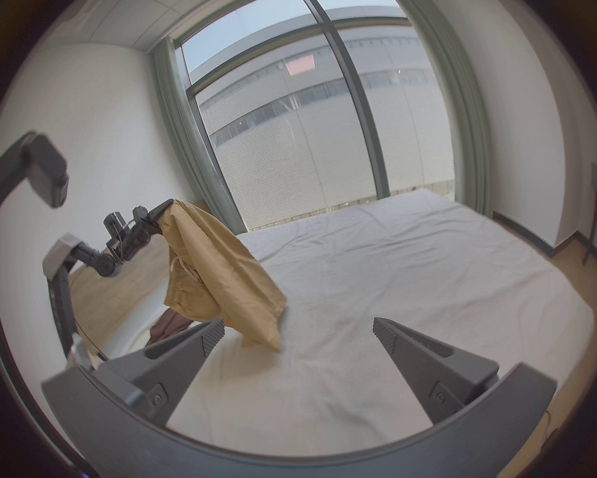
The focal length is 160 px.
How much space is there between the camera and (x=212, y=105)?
47.25 inches

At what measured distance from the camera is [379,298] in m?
0.434

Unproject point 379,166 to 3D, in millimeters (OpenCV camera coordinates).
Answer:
(642, -574, 1131)

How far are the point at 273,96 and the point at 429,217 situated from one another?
152.2cm

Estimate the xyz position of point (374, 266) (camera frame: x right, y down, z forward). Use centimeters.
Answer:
(28.7, 10.2, 57.2)

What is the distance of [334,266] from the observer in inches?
25.96

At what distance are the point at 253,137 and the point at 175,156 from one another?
32.72 inches

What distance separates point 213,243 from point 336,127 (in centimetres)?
135.4

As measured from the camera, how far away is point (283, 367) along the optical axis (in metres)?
0.349

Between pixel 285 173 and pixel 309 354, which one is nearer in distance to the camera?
pixel 309 354

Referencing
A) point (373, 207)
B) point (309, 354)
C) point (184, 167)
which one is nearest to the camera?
point (309, 354)

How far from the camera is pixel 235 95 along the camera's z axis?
1.141 meters

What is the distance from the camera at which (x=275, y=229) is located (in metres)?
1.370

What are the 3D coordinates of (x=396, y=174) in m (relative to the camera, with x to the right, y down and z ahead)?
(0.807, -0.535, 1.156)

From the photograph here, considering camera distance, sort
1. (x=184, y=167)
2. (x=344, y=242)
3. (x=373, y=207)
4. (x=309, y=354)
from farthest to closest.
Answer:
(x=184, y=167) → (x=373, y=207) → (x=344, y=242) → (x=309, y=354)

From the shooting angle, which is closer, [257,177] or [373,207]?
[373,207]

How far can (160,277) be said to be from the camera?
89.2cm

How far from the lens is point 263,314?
16.50 inches

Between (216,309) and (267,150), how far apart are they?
54.49 inches

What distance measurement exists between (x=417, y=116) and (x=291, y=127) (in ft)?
3.515

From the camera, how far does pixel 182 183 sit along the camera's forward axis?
132.3cm

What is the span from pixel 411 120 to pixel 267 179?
1.357 m

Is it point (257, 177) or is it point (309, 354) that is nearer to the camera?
point (309, 354)
